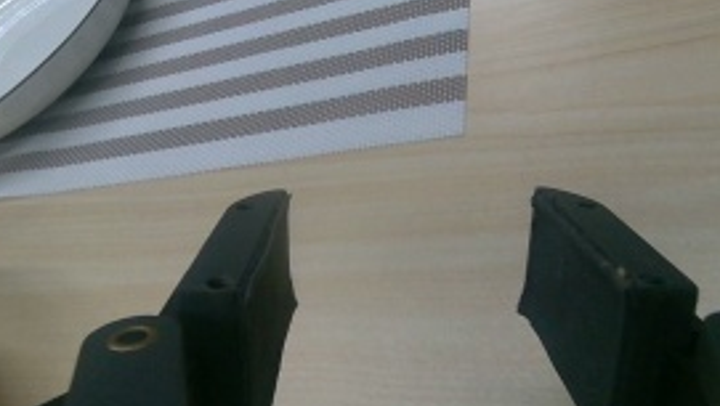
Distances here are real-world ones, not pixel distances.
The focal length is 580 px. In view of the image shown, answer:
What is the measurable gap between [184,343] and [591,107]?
0.147 m

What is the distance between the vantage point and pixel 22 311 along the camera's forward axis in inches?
8.87

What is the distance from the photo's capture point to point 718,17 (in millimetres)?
175

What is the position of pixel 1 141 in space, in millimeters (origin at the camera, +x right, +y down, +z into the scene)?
(-188, -32, 300)

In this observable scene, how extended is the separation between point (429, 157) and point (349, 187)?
0.029 m

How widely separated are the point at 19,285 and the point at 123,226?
5.1 cm

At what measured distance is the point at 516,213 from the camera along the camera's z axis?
0.547 ft

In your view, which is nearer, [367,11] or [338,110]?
[338,110]

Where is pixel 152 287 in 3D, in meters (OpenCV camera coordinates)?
(-0.074, 0.030, 0.205)

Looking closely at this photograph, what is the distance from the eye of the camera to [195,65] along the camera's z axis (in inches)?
10.53

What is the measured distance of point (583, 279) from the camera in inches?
3.02

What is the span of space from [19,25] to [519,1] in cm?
32.7

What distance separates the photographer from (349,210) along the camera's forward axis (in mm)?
190

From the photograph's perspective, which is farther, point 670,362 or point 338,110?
point 338,110

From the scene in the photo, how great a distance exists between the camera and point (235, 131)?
232 millimetres

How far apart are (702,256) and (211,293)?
0.410 ft

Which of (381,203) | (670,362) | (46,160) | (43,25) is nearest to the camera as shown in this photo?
(670,362)

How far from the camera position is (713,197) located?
0.486 ft

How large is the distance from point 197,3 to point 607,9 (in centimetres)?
20.0

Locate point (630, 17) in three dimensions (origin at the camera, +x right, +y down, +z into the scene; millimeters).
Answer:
(89, -61, 187)

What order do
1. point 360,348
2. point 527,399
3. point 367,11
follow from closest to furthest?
point 527,399
point 360,348
point 367,11

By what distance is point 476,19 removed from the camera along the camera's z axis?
0.699ft

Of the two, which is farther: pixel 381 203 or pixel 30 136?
pixel 30 136
